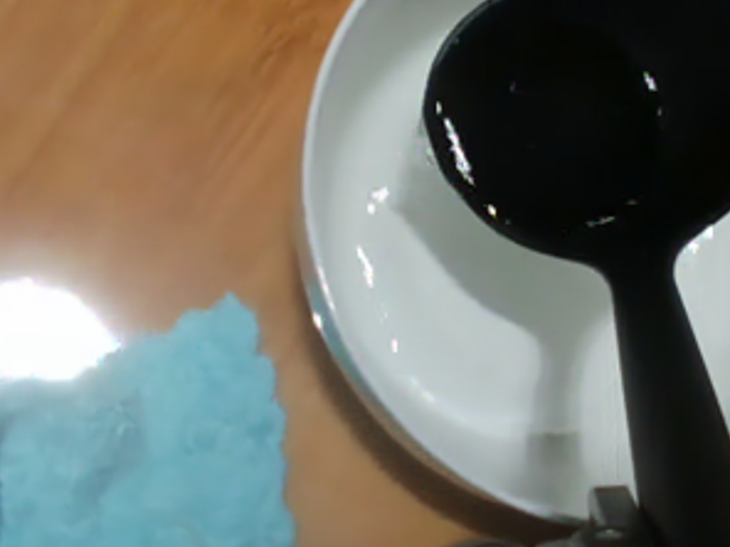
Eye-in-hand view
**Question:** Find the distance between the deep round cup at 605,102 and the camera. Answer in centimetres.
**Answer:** 24.3cm

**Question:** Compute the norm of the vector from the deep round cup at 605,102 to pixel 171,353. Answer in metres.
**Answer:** 0.168m

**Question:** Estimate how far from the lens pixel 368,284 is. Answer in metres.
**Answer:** 0.348m

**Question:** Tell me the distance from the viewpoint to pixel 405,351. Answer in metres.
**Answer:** 0.348m

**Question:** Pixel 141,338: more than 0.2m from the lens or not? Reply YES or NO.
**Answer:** YES

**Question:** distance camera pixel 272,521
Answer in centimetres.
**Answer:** 34.7cm

